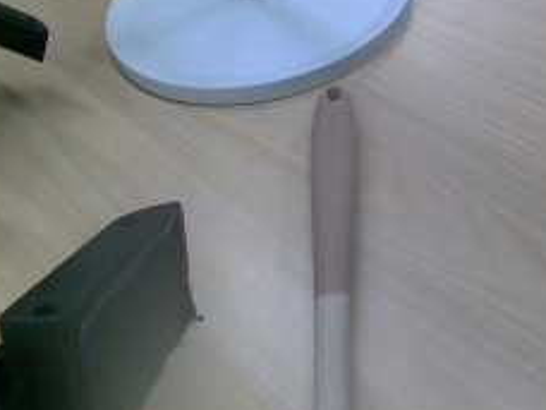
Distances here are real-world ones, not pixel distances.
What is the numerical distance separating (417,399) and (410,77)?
17.8 cm

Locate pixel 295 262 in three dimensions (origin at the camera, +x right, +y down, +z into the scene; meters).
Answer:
(0.011, 0.025, 0.232)

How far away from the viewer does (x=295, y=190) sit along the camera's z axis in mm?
256

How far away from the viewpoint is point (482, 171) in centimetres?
23.7

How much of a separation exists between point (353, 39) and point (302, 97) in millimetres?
47

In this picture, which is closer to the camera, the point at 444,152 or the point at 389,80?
the point at 444,152

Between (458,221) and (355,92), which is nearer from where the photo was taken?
(458,221)

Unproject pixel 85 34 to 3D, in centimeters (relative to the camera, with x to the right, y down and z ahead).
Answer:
(-12.9, -11.9, 38.5)

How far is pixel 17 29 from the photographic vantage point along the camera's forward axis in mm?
313

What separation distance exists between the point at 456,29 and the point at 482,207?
0.446ft

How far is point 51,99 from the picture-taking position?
1.131 ft

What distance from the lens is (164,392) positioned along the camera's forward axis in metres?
0.210

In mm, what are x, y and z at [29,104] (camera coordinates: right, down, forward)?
(-147, -63, 347)

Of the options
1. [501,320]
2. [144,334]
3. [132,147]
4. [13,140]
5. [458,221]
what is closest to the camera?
[144,334]

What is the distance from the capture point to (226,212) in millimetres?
258

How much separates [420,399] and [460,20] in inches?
9.22

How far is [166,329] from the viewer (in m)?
0.088

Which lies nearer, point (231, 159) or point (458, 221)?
point (458, 221)

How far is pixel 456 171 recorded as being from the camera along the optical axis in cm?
24.1

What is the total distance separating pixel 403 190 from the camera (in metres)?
0.241

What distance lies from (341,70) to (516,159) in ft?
0.369

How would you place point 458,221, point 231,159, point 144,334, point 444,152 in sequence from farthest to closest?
point 231,159 > point 444,152 > point 458,221 > point 144,334

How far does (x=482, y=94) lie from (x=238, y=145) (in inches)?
5.31
